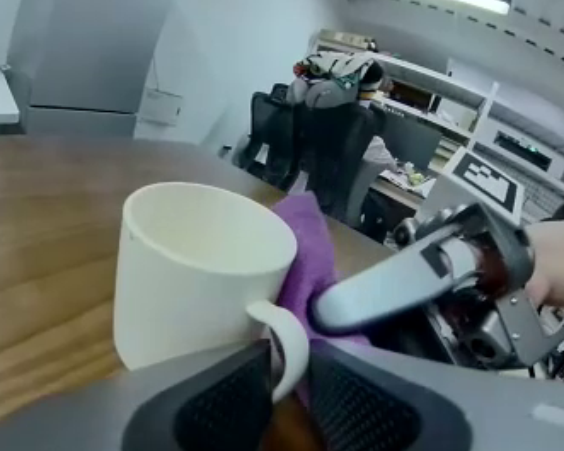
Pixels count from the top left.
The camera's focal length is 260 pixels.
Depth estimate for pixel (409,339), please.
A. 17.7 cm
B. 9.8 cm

A.

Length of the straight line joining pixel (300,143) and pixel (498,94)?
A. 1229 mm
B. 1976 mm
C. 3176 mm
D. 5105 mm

C.

